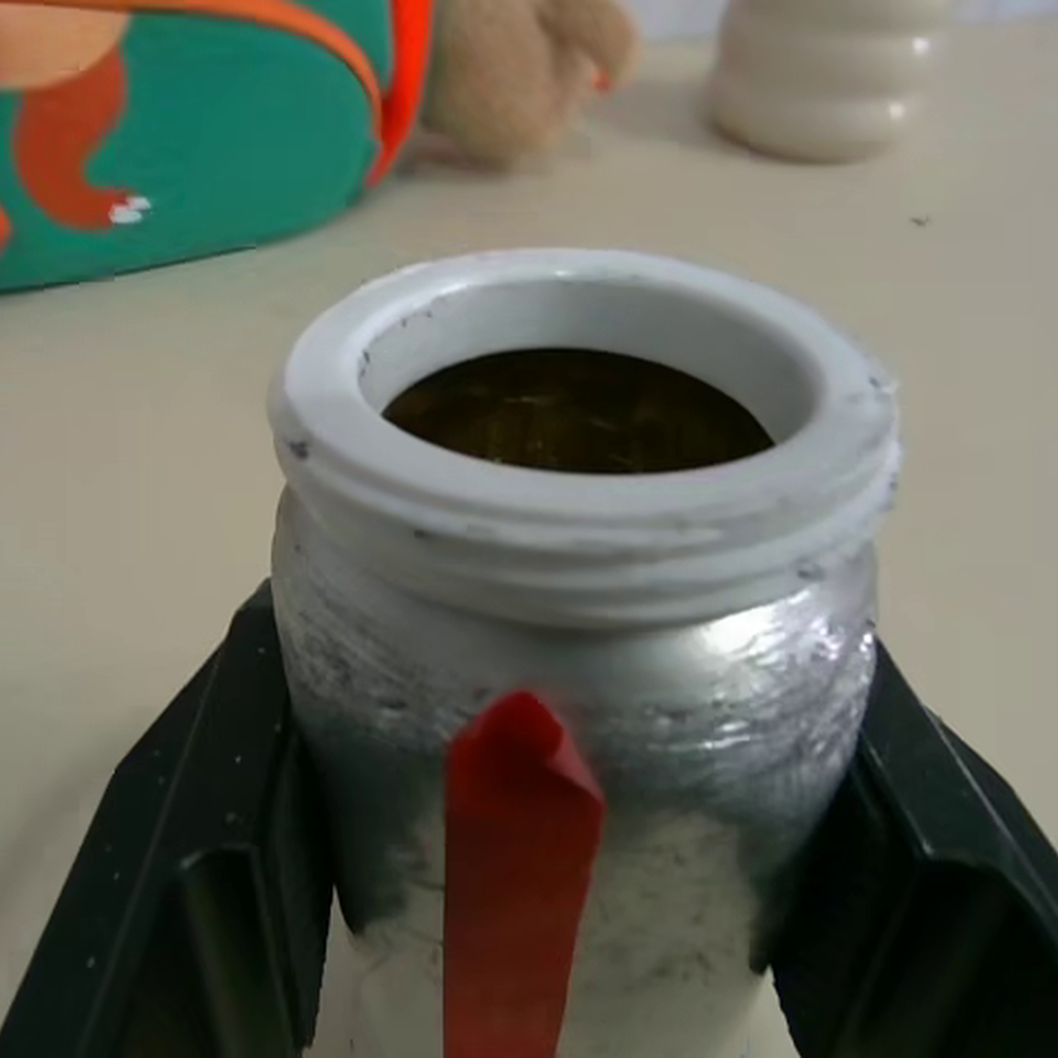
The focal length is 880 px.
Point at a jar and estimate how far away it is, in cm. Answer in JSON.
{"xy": [684, 607], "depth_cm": 5.3}
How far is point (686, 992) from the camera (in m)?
0.067
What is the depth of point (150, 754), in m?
0.064
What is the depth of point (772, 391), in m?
0.066
